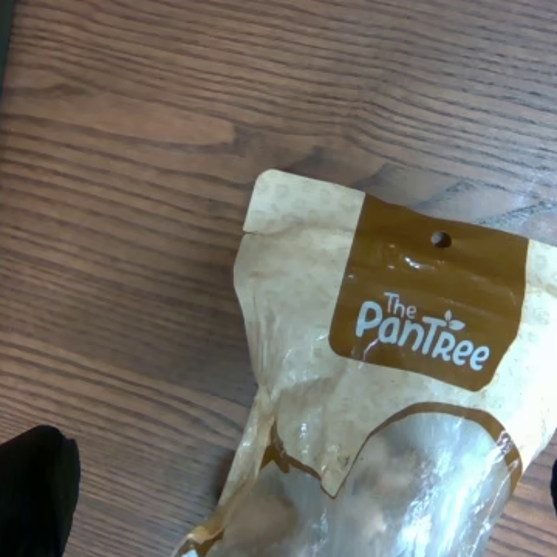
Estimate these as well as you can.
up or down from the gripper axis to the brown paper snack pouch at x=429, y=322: down
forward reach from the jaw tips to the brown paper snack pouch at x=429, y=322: 8.8 cm
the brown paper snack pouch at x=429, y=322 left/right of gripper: right
